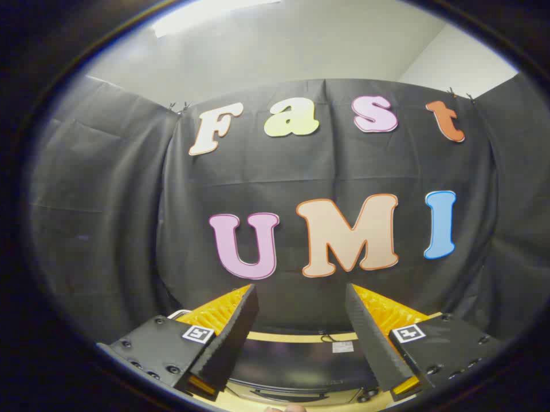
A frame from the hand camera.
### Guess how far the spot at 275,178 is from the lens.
About 69.6 cm

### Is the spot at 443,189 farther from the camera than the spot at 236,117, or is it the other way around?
The spot at 236,117

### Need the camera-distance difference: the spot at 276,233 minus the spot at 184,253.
About -11.9 cm

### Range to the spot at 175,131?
About 94.4 cm

